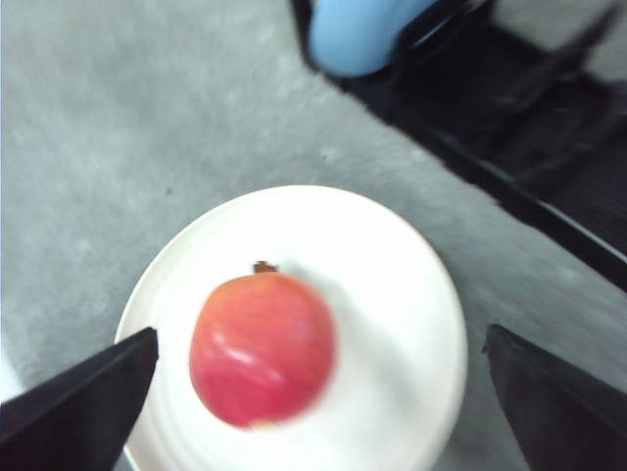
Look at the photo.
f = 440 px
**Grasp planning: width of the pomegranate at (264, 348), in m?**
0.072 metres

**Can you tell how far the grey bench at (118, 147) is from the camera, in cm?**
36.8 centimetres

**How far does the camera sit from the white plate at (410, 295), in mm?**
258 millimetres

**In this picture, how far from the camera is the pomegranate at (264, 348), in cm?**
20.6 centimetres

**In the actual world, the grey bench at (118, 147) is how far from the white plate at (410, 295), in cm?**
26.9 centimetres

